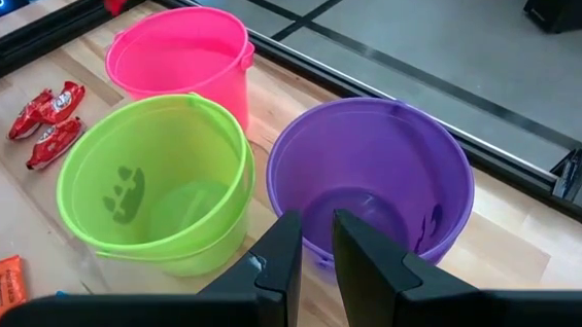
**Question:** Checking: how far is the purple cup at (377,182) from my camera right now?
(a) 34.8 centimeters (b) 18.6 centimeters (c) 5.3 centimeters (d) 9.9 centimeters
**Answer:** a

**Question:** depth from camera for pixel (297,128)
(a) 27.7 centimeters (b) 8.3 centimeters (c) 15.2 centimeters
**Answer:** a

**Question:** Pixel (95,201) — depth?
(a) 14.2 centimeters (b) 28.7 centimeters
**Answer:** b

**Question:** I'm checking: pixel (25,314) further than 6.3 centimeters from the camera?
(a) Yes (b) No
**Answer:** b

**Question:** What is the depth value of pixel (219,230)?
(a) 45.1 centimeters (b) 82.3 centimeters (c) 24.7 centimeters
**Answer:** c

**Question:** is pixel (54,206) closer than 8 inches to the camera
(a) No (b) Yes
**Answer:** a

